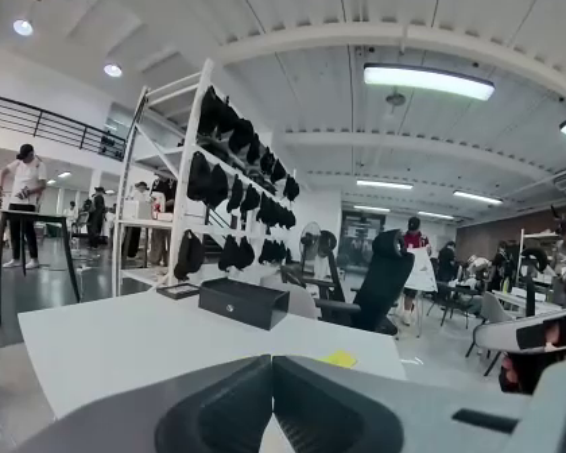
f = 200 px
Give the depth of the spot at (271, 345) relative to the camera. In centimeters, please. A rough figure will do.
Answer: 39 centimeters
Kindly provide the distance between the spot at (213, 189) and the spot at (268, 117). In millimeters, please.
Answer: 2334 millimeters
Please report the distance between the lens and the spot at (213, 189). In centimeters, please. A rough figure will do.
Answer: 107 centimeters
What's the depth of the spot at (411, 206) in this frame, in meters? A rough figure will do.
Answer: 4.46 meters
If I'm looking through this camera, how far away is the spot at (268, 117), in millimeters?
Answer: 2912 millimeters
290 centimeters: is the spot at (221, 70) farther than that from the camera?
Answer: No
